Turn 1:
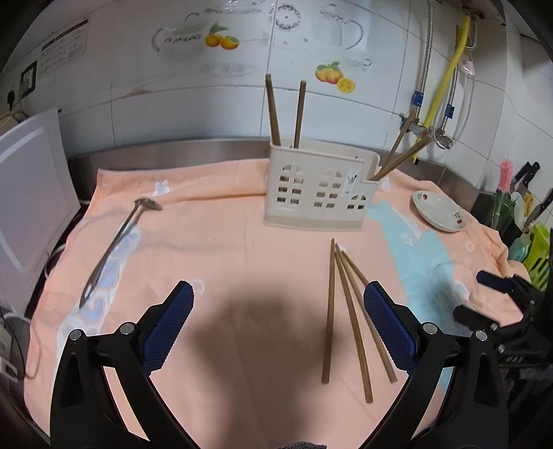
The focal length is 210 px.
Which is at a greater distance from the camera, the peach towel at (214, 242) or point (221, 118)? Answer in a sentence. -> As for the peach towel at (214, 242) and point (221, 118), the farther away is point (221, 118).
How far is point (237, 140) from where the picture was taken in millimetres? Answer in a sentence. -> Looking through the camera, point (237, 140) is about 392 mm away.
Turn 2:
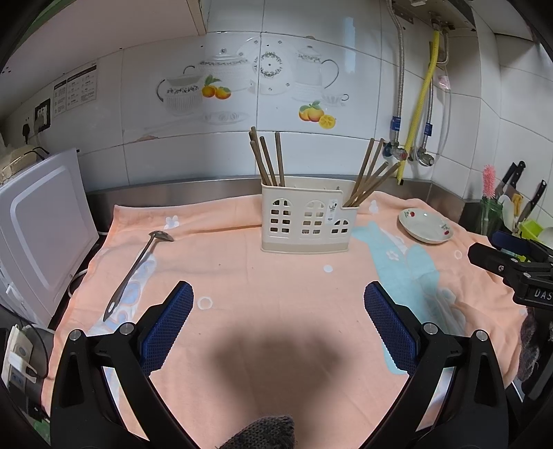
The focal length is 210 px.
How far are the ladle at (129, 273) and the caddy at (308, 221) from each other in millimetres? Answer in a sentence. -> The distance separating the ladle at (129, 273) and the caddy at (308, 221) is roughly 355 mm.
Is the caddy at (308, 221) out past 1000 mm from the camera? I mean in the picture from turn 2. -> No
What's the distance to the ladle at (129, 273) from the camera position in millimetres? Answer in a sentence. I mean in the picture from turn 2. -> The ladle at (129, 273) appears at a camera distance of 316 mm.
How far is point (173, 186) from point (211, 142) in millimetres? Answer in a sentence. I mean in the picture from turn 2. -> The real-world distance between point (173, 186) and point (211, 142) is approximately 134 mm.
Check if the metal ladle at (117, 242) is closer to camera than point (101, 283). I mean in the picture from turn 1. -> No
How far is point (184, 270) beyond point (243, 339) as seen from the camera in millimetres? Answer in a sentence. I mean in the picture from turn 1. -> The additional distance from the camera to point (184, 270), beyond point (243, 339), is 60 mm.
